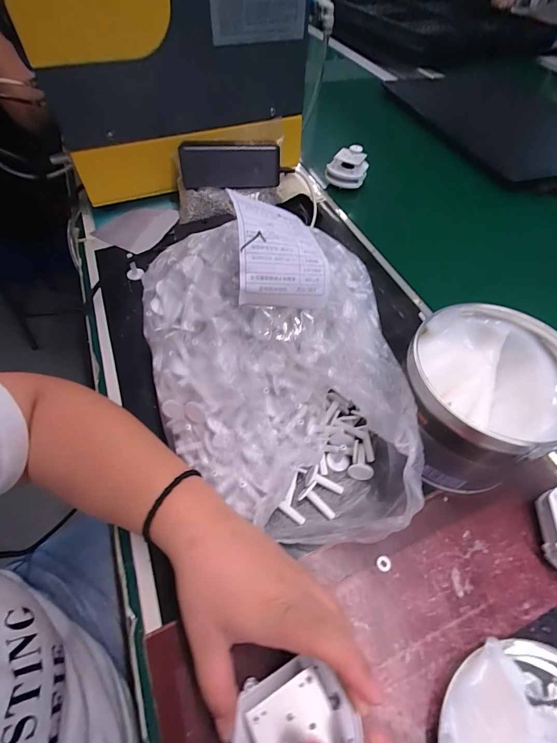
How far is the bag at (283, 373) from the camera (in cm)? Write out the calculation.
Edge pixels: (306, 227), (303, 547)
Actual span ~ 26.3 cm
Apparent span = sqrt((306 - 303)**2 + (547 - 227)**2) = 320 px
Focal length ~ 350 px
Distance from the camera = focal length * actual span / apparent span = 350 * 26.3 / 320 = 28.8 cm
